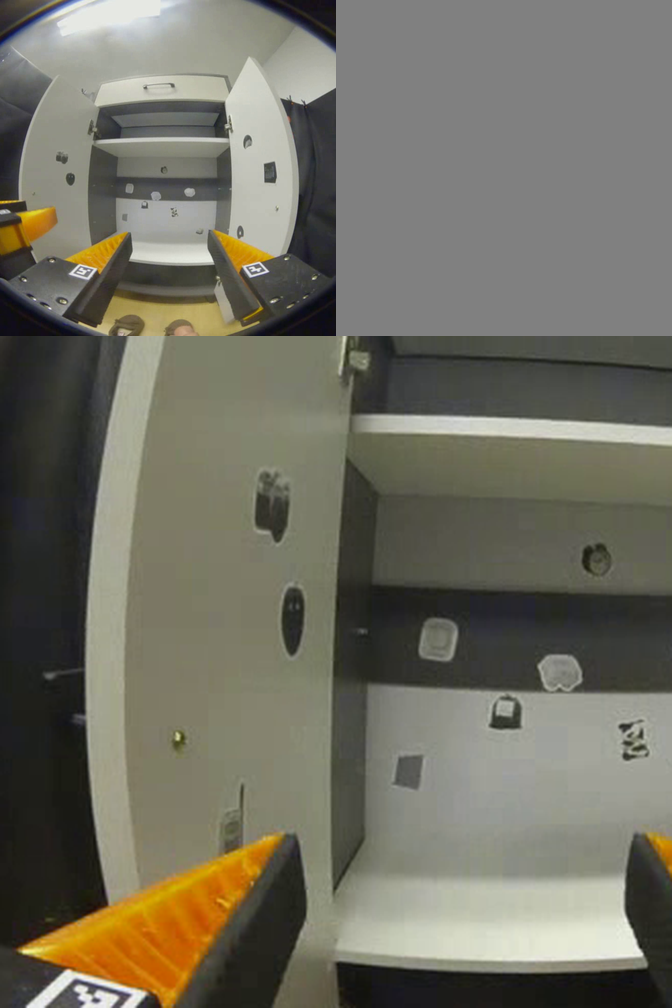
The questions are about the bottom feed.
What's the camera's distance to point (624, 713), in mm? 653 millimeters.
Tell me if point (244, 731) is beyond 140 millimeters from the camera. Yes.
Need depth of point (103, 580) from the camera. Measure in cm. 20.0 centimeters.
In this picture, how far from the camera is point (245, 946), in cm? 12.1 centimeters.
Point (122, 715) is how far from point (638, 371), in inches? 26.0 inches.
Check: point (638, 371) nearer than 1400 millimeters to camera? Yes.
